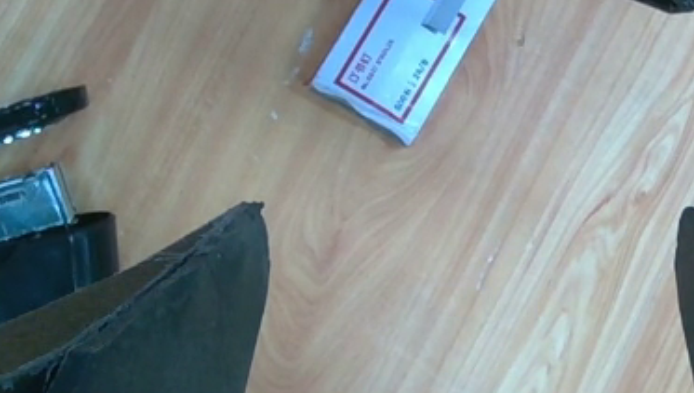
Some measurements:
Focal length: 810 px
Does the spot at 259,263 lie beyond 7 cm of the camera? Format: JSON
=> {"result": true}
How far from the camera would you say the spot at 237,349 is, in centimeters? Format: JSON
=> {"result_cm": 13.6}
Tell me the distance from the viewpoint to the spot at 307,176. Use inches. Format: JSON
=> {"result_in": 10.9}
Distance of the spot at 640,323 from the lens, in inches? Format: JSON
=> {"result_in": 11.8}
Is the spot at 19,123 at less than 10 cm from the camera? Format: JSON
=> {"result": false}
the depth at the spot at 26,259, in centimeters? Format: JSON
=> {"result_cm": 24.1}
